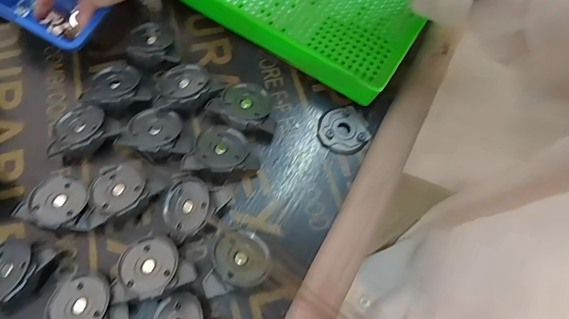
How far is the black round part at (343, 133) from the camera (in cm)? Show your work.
Edges: (317, 134), (371, 134)
Actual size ~ 4.6 cm
Size in pixels = 371 - 317 = 54 px
Focal length ~ 370 px
Depth = focal length * actual size / size in pixels = 370 * 4.6 / 54 = 31.5 cm
